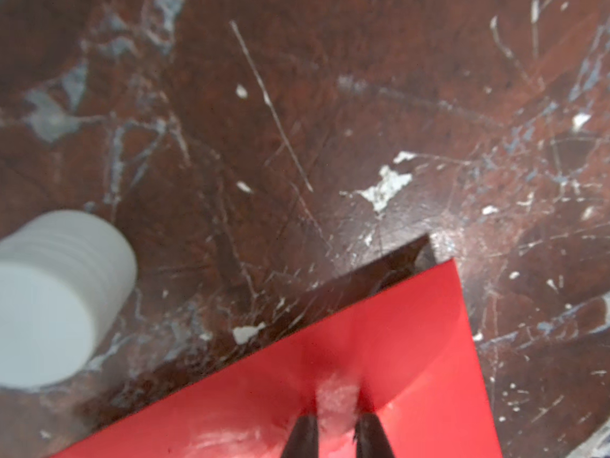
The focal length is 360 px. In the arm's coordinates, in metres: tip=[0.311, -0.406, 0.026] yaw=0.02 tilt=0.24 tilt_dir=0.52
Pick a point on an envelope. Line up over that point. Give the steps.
Envelope: at (248, 444)
Going straight down, the gripper lands at: (333, 413)
Gap right in the picture ≈ -0.024 m
Gap up in the picture ≈ -0.007 m
Picture right, in the arm's axes = (cos(yaw), sin(yaw)) = (cos(0.02), sin(0.02)) = (1.000, 0.020)
Picture up, in the arm's axes = (-sin(yaw), cos(yaw)) = (-0.020, 1.000)
Move = gap right * picture right + gap up * picture up = -0.024 * (1.000, 0.020) + (-0.007) * (-0.020, 1.000) = (-0.024, -0.007) m
Target = tip + move = (0.311, -0.406) + (-0.024, -0.007) = (0.287, -0.413) m
Length of the move = sqrt((-0.024)^2 + (-0.007)^2) = 0.025 m
Lined up to begin with (within 0.02 m)? 0.025 >= 0.02, so no
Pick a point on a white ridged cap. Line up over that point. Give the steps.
White ridged cap: at (32, 299)
Going straight down, the gripper lands at: (333, 413)
Gap right in the picture ≈ -0.053 m
Gap up in the picture ≈ 0.050 m
Picture right, in the arm's axes = (cos(yaw), sin(yaw)) = (cos(0.02), sin(0.02)) = (1.000, 0.020)
Picture up, in the arm's axes = (-sin(yaw), cos(yaw)) = (-0.020, 1.000)
Move = gap right * picture right + gap up * picture up = -0.053 * (1.000, 0.020) + 0.050 * (-0.020, 1.000) = (-0.054, 0.049) m
Target = tip + move = (0.311, -0.406) + (-0.054, 0.049) = (0.257, -0.357) m
Length of the move = sqrt((-0.054)^2 + 0.049^2) = 0.073 m
Lined up to begin with (within 0.02 m)? 0.073 >= 0.02, so no
